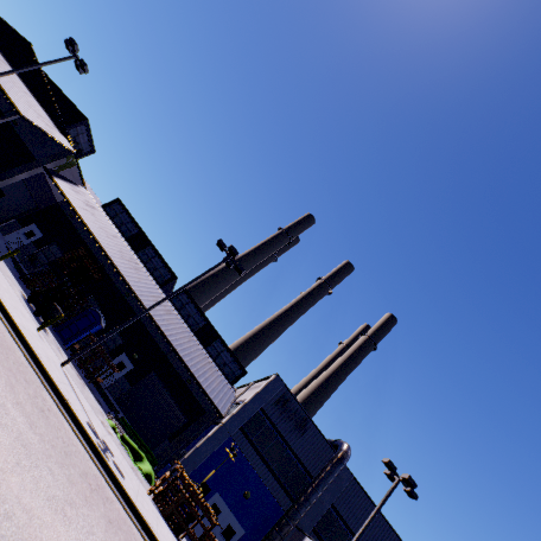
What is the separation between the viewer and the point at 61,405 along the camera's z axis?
14506 millimetres

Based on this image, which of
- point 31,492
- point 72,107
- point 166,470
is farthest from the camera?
point 72,107

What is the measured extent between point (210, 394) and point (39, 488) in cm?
2201

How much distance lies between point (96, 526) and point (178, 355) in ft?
64.3

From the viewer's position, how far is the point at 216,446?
1053 inches

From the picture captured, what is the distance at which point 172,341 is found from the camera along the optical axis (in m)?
30.0

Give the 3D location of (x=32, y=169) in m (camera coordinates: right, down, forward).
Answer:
(-18.47, -8.13, 30.84)

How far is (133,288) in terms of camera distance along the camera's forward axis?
1188 inches

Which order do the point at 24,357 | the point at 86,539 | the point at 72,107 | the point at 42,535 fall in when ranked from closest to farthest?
the point at 42,535
the point at 86,539
the point at 24,357
the point at 72,107

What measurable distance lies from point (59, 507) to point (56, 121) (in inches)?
1301

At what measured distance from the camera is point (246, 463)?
27065mm

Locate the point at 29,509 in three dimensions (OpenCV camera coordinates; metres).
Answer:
(-3.91, 3.86, 7.00)

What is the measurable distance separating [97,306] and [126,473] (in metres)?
21.0

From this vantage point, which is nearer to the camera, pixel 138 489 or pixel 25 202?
pixel 138 489

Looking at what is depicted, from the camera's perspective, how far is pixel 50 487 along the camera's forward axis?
8609 millimetres

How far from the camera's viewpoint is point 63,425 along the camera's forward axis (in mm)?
13275

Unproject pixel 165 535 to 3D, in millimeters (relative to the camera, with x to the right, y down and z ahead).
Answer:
(-3922, 10069, 16042)

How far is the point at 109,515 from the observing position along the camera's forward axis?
1156 cm

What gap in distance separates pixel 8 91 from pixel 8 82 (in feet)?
8.72

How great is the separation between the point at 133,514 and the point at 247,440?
46.6ft

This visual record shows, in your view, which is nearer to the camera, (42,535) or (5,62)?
(42,535)

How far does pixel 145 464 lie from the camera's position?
23242mm

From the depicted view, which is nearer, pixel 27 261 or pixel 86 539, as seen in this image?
pixel 86 539
